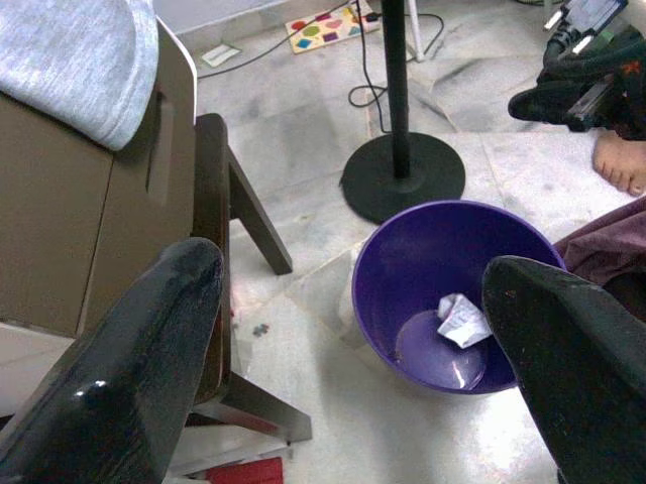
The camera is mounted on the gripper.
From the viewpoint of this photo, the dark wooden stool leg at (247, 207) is 716 mm away.
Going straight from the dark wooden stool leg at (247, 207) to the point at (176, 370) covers 657 mm.
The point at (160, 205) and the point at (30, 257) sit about 111 mm from each other.
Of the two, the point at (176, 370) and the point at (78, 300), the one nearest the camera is the point at (176, 370).
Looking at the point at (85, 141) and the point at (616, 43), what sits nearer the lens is the point at (616, 43).
